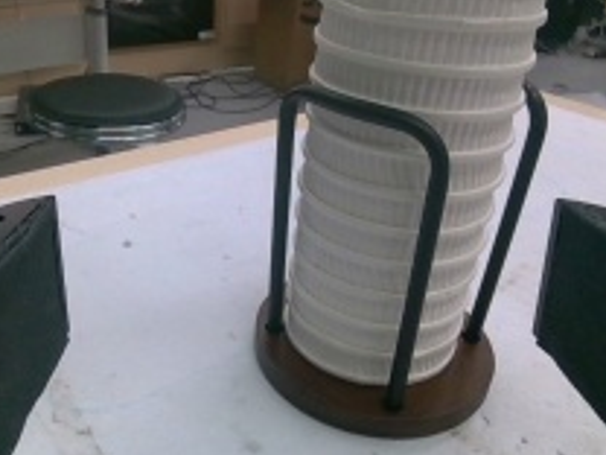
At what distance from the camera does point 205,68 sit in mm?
2930

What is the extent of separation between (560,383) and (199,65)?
9.200 feet

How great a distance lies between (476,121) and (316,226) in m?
0.070

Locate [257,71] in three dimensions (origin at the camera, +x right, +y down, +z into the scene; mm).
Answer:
(-214, -719, 2911)

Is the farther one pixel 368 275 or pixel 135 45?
pixel 135 45

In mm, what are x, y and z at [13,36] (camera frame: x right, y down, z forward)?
(-837, -552, 1751)

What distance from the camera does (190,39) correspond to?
111.85 inches

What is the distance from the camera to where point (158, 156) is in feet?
1.567

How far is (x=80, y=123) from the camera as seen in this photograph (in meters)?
1.143

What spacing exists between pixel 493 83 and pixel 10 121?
230.2 centimetres

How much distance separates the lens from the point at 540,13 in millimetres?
207

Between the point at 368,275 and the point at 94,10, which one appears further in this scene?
the point at 94,10

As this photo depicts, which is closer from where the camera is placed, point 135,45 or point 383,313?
point 383,313

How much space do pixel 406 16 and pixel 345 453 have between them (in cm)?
16.0

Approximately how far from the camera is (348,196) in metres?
0.230

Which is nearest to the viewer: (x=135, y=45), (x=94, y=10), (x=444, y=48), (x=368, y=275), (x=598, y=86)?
(x=444, y=48)

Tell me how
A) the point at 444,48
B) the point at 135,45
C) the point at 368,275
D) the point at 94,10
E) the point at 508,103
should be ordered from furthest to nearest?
the point at 135,45, the point at 94,10, the point at 368,275, the point at 508,103, the point at 444,48

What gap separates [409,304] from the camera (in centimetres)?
23.0

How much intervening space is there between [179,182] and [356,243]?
0.235 meters

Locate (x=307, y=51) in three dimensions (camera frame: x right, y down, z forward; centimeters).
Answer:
(1.2, -74.9, 269.7)

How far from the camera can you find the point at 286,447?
244mm

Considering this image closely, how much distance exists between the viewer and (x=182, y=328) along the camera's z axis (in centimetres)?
30.1

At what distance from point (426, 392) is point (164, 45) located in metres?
2.728
